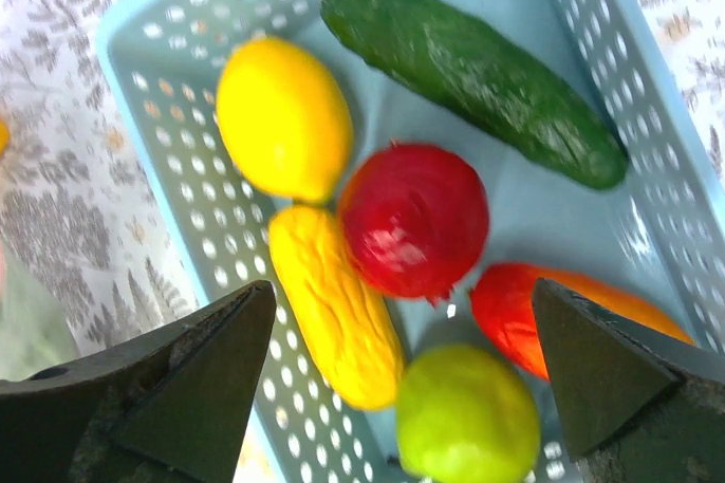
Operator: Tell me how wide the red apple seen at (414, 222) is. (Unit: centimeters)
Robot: 7.0
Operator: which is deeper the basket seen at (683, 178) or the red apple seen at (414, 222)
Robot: red apple
